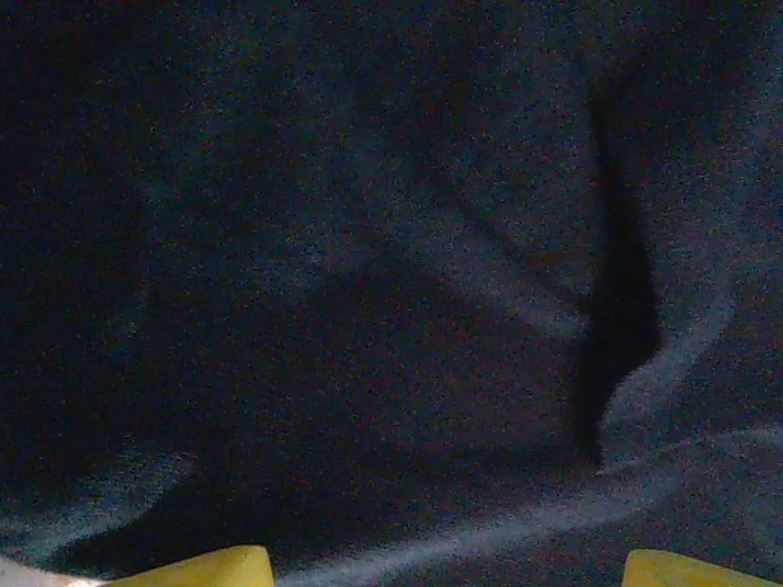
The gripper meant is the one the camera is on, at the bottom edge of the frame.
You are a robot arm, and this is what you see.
Query: What is the separation between the fingertips and the creased shirt hem at (454,560)? No need to be exact. Spell it out.
Result: two inches
